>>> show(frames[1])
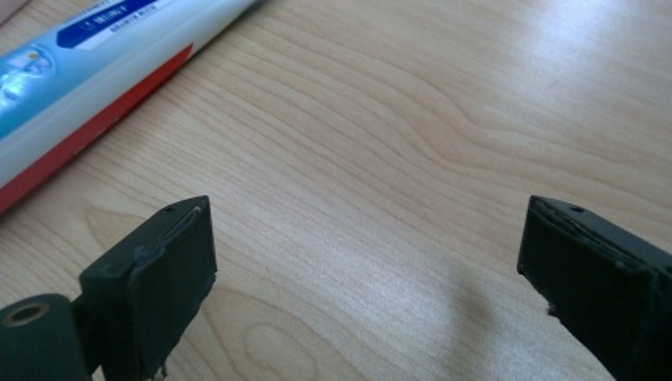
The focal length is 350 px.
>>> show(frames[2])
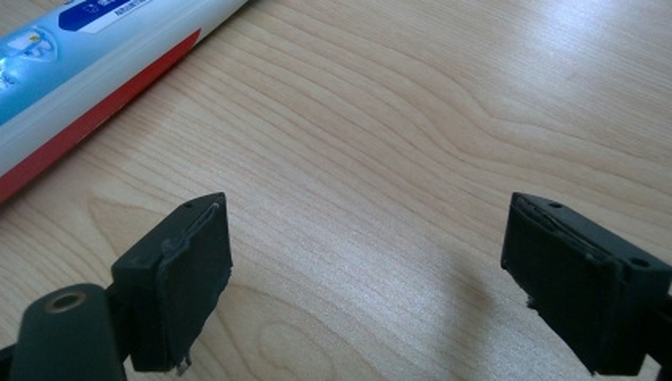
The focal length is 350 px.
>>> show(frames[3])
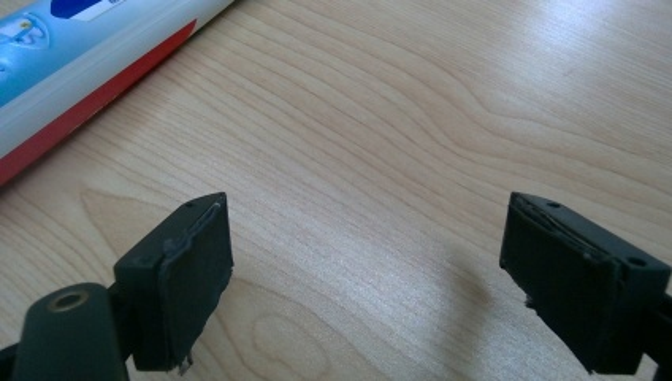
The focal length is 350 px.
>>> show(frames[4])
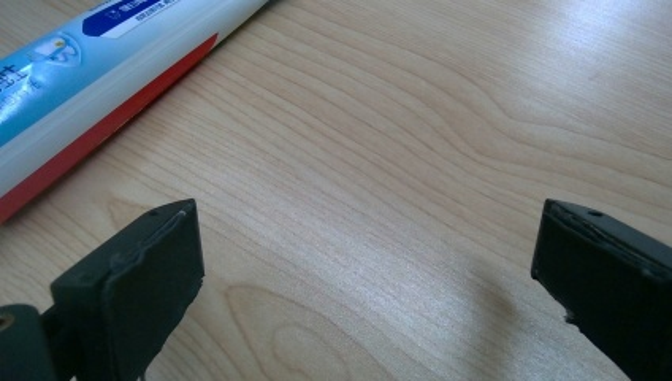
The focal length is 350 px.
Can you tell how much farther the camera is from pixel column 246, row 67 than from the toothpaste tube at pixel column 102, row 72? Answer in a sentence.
Subtracting the depth of the toothpaste tube at pixel column 102, row 72 from that of pixel column 246, row 67 gives 39 mm.
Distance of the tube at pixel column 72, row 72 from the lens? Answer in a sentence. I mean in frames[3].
The scene depth at the tube at pixel column 72, row 72 is 117 mm.
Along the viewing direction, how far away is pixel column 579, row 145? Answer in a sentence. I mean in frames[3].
From the look of it, pixel column 579, row 145 is 141 mm from the camera.
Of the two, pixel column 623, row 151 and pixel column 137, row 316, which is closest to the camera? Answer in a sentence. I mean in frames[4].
Of pixel column 137, row 316 and pixel column 623, row 151, the one nearer the lens is pixel column 137, row 316.
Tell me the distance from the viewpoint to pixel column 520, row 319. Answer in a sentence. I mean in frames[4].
Pixel column 520, row 319 is at a depth of 105 mm.
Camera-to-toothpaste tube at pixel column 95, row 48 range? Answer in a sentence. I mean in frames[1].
Looking through the camera, the toothpaste tube at pixel column 95, row 48 is about 130 mm away.
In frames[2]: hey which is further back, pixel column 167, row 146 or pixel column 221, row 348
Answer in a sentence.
Of pixel column 167, row 146 and pixel column 221, row 348, the camera is farther from pixel column 167, row 146.
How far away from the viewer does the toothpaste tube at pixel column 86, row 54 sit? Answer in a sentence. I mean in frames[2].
From the lens, the toothpaste tube at pixel column 86, row 54 is about 120 mm away.
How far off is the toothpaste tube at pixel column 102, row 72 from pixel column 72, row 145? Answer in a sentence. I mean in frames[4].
The distance from pixel column 72, row 145 to the toothpaste tube at pixel column 102, row 72 is 28 mm.
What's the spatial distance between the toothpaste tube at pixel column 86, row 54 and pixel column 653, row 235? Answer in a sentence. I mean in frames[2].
In the real scene, the toothpaste tube at pixel column 86, row 54 and pixel column 653, row 235 are separated by 211 mm, point to point.
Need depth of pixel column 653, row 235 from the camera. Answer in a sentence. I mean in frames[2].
From where the picture was taken, pixel column 653, row 235 is about 122 mm away.
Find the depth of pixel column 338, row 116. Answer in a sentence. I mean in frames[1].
The depth of pixel column 338, row 116 is 154 mm.
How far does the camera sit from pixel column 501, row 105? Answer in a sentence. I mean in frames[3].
The distance between the camera and pixel column 501, row 105 comes out to 150 mm.
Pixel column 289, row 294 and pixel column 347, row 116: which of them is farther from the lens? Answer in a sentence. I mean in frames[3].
Of the pair pixel column 289, row 294 and pixel column 347, row 116, the one farther out is pixel column 347, row 116.
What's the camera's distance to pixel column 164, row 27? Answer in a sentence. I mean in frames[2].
Seen from the camera, pixel column 164, row 27 lies at a depth of 139 mm.
